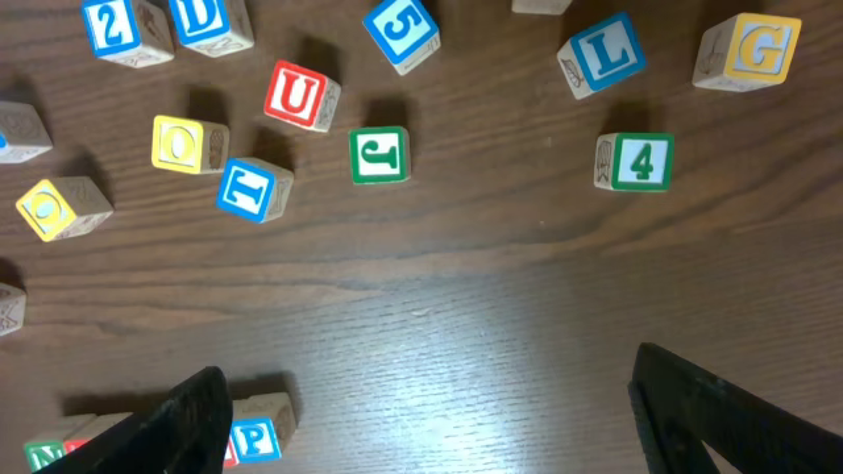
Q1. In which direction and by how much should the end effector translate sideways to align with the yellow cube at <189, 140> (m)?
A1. 0.132 m to the left

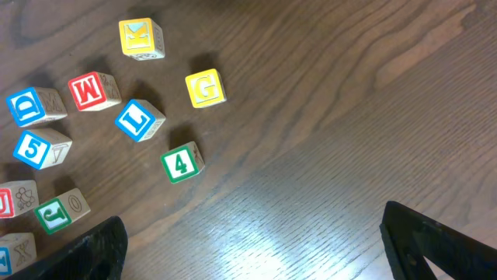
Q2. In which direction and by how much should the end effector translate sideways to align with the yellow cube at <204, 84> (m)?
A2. 0.040 m to the left

